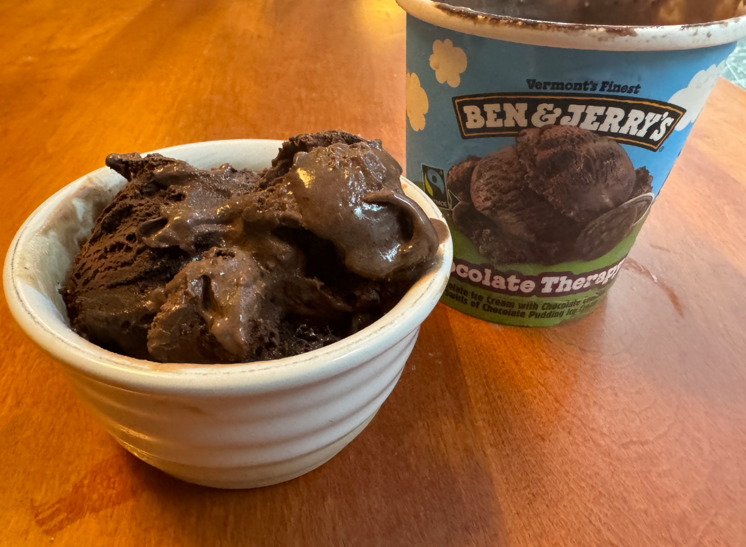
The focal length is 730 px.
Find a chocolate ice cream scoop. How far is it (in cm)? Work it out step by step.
Pixel: (249, 254)
Opposite edges: (61, 290), (425, 218)
Size in pixels = √((425 − 61)² + (290 − 218)²) = 371 px
Physical size ≈ 9.0 cm
Distance = focal length × physical size ÷ size in pixels = 730 × 9.0 ÷ 371 = 17.7 cm
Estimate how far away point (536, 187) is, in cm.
21.4
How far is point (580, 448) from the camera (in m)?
0.202
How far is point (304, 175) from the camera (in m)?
0.173
